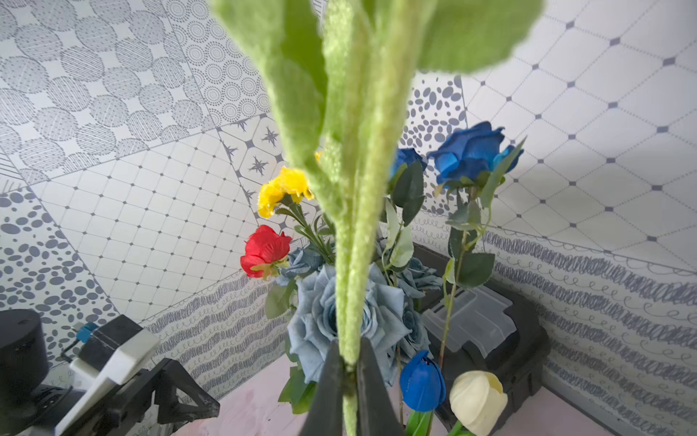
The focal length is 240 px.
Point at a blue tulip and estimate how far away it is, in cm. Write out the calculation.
Position in the image: (422, 383)
Edge pixels: (401, 390), (441, 375)
Span in the image = sqrt((441 - 401)^2 + (390 - 375)^2) = 43 px
True span: about 3.7 cm
Depth = focal length * true span / span in the image = 240 * 3.7 / 43 = 20.7 cm
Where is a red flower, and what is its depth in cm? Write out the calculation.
Position in the image: (267, 249)
Edge pixels: (249, 237), (274, 261)
Span in the image = sqrt((274 - 249)^2 + (261 - 237)^2) = 35 px
True span: about 5.2 cm
Depth = focal length * true span / span in the image = 240 * 5.2 / 35 = 35.7 cm
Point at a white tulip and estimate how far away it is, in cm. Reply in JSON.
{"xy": [477, 397], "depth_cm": 19.1}
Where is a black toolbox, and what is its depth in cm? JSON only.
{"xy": [514, 360], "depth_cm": 36.0}
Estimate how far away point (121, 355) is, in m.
0.209
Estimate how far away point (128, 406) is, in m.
0.244
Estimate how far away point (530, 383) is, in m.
0.405
